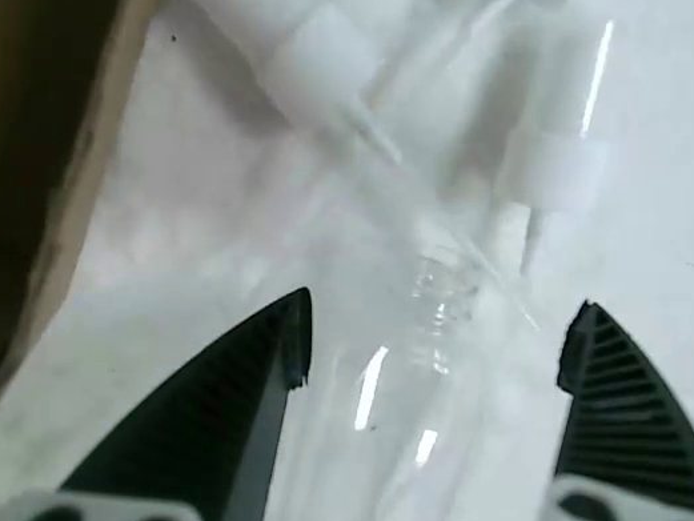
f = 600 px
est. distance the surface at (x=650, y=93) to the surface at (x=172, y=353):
144 millimetres
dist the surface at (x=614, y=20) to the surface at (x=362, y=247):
86 millimetres
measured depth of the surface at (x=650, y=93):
156 millimetres
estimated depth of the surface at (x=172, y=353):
162 millimetres
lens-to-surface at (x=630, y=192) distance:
163 millimetres
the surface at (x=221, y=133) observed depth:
152 millimetres
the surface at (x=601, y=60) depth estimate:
150 millimetres
